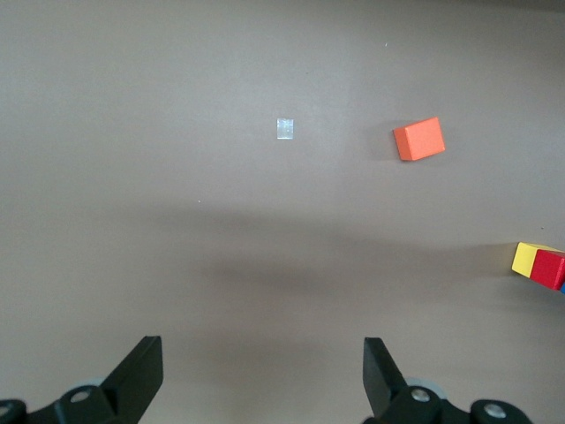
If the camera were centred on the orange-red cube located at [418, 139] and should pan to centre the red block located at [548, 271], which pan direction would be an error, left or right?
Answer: left
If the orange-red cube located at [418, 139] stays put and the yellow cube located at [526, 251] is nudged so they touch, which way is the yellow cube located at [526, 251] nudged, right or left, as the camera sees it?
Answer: left
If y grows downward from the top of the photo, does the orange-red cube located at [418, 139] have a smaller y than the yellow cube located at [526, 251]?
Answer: yes
